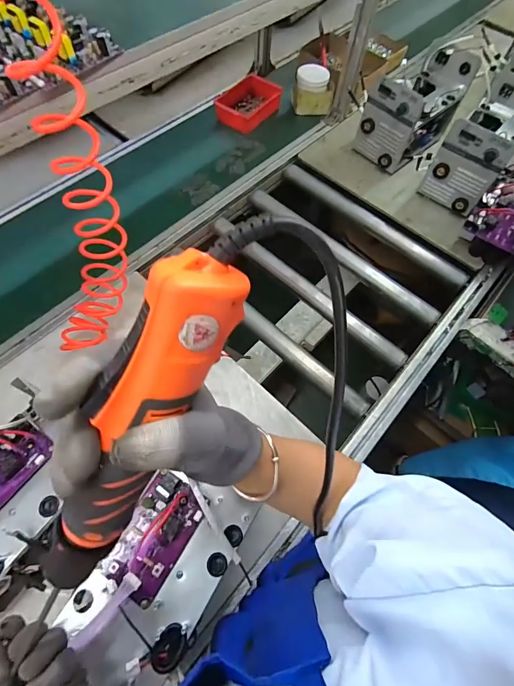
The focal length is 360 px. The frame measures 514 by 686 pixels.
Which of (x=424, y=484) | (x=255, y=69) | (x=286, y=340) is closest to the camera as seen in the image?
(x=424, y=484)

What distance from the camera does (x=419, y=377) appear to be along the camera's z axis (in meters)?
0.75

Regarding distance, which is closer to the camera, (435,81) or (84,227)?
(84,227)

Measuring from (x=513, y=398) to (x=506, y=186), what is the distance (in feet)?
1.87

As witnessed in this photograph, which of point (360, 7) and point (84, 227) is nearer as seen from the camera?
point (84, 227)

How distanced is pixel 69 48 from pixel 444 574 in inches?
28.31

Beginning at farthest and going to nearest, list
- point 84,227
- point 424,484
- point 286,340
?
point 286,340
point 84,227
point 424,484

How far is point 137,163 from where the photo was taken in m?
1.02

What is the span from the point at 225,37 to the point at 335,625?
34.07 inches

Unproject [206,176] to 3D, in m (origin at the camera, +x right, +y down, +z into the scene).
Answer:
(-0.141, -0.467, 0.973)

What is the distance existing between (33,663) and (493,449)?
946mm

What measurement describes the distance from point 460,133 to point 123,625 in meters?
1.10

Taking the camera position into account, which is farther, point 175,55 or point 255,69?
point 255,69

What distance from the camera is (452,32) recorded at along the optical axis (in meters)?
1.37

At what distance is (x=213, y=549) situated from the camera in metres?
0.49

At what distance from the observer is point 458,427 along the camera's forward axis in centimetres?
107.4

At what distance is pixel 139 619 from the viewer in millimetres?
457

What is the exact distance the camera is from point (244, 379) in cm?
73.3

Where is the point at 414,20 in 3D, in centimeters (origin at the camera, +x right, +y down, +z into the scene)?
(66.3, -135.9, 142.0)

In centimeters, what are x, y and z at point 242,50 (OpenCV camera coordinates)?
(-4.9, -96.3, 111.6)

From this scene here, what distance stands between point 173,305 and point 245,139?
1078mm

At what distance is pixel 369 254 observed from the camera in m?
1.12

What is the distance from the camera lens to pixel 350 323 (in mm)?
816
